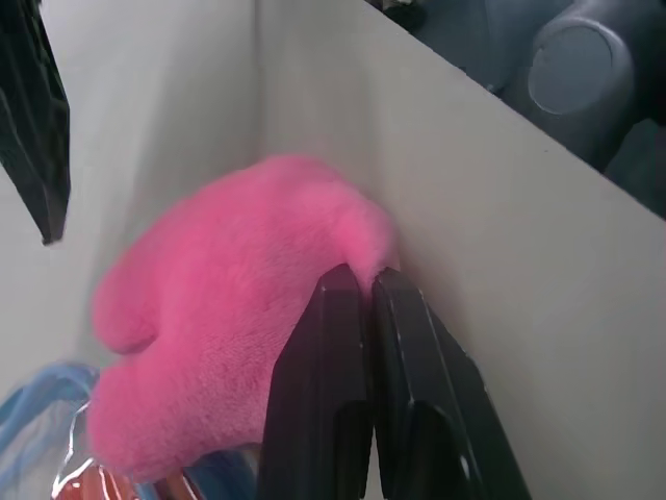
Operator: Checking: how far is the plush @ (228, 311) from my camera right now? I need it in cm.
Robot: About 9.2 centimetres.
Operator: Tell me if the spot at (481, 403) is beyond 9.3 centimetres from the camera. Yes or no?
Robot: No.
Operator: What's the range from the camera to the spot at (195, 357)? I need it in cm.
Robot: About 9.0 centimetres.
Operator: Which is farther out, the spot at (389, 156) or the spot at (384, 305)?
Robot: The spot at (389, 156).
Operator: Let me check the distance from the plush @ (228, 311) to the spot at (348, 26). I need it in cm.
Robot: About 19.4 centimetres.
